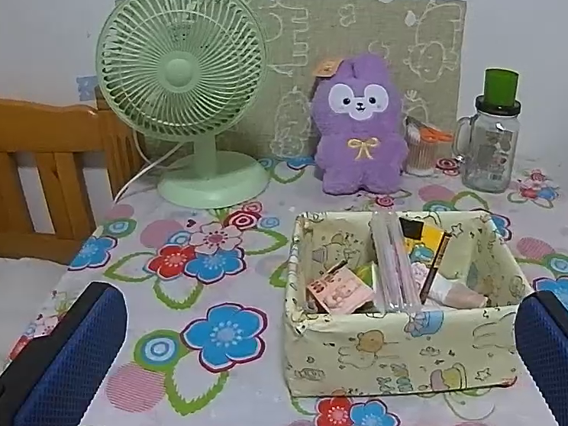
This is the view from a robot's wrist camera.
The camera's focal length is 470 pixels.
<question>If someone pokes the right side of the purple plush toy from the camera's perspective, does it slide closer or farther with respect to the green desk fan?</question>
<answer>Closer.</answer>
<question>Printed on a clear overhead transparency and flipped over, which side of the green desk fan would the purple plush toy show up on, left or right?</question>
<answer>Left.</answer>
